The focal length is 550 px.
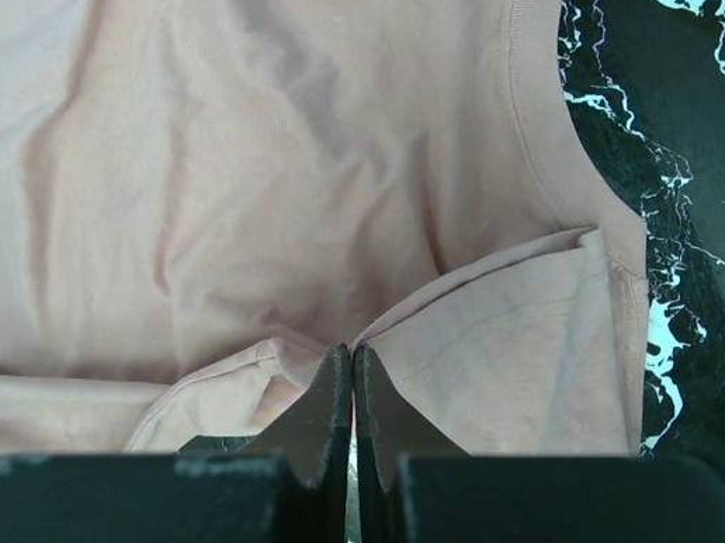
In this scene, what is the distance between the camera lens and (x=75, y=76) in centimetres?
30.6

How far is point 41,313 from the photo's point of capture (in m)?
0.33

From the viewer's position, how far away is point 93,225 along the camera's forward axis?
0.32 m

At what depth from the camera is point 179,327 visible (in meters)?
0.31

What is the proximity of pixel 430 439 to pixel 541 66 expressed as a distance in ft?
0.74

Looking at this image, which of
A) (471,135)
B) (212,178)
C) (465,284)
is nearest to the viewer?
(465,284)

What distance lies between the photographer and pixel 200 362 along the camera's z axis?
0.31 meters

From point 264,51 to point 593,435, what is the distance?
0.25 metres

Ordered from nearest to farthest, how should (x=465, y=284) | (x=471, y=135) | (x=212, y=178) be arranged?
(x=465, y=284) → (x=471, y=135) → (x=212, y=178)

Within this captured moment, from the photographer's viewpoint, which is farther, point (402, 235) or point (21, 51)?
point (21, 51)

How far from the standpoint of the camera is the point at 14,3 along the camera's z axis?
31.0 cm

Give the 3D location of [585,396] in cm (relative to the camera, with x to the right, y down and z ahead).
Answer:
(10.8, 6.1, 26.4)

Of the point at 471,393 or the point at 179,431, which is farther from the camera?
the point at 179,431

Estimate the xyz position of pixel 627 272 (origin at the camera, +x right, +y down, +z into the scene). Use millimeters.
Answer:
(127, 1, 263)

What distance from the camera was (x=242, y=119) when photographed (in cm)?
29.1

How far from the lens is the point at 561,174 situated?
10.41 inches

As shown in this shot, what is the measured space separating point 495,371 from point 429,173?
10.2 centimetres

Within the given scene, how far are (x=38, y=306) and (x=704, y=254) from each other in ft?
1.20

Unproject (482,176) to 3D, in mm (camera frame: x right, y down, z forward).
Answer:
(59, -47, 272)

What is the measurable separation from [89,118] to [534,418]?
286 mm

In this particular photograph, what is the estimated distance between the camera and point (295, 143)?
0.942 feet

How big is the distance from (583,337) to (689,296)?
5.4 centimetres

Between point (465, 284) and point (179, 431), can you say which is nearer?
point (465, 284)
